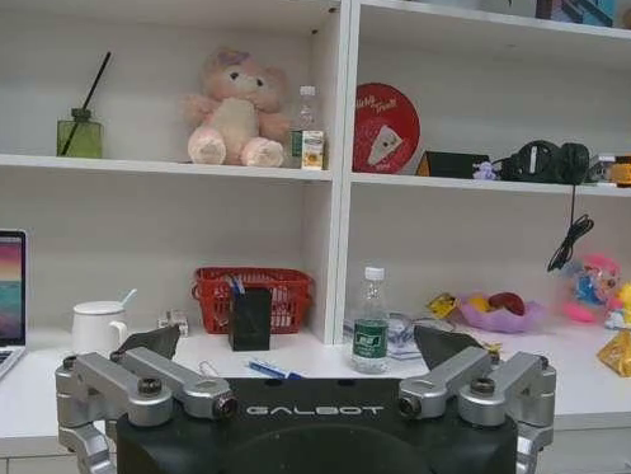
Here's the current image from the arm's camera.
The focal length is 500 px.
Along the camera's viewing axis, the bottle at (368, 322) is 84.4 centimetres out.
Judging by eye, the spot at pixel (457, 146) is 129.7 centimetres from the camera.
Of the spot at pixel (307, 347) and the spot at pixel (495, 9), the more remote from the camera is the spot at pixel (495, 9).
